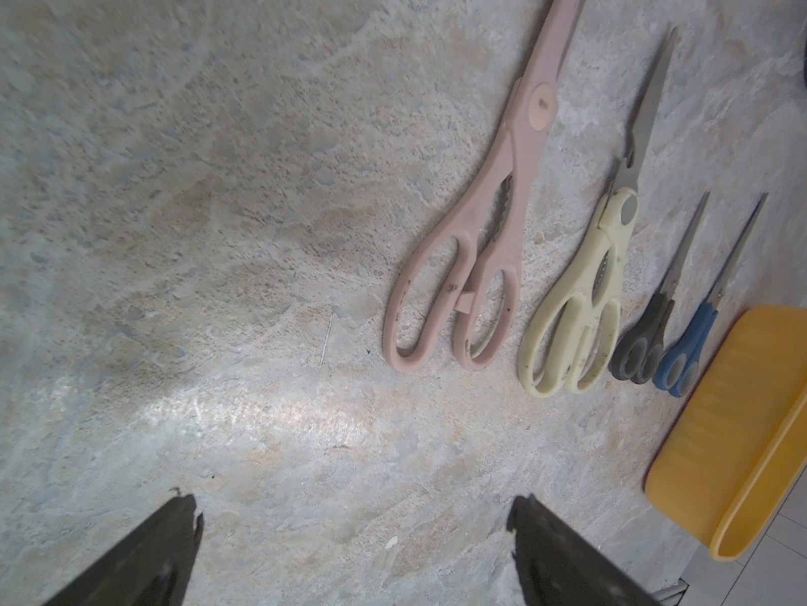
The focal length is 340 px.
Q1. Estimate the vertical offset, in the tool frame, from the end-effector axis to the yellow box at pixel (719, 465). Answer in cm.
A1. down 15.4 centimeters

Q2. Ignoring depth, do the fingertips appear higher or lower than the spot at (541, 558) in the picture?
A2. higher

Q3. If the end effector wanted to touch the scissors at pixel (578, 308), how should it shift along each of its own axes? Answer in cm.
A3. right 13.1 centimeters; up 0.3 centimeters; forward 11.7 centimeters

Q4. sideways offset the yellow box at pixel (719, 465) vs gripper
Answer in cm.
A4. right 32.1 centimeters

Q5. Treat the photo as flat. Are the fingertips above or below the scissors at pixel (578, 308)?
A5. below

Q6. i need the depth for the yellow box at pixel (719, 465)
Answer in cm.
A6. 29.8 centimeters

